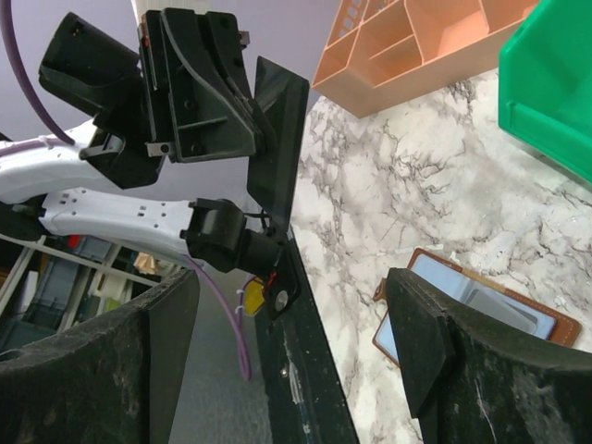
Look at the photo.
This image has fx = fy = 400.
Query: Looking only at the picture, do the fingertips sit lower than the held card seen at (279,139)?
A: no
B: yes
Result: B
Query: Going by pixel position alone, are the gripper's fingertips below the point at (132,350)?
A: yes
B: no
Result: B
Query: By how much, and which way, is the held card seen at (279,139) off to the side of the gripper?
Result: Left: 0.9 cm
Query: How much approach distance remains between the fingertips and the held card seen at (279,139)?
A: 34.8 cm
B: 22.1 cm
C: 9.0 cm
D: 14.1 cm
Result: C
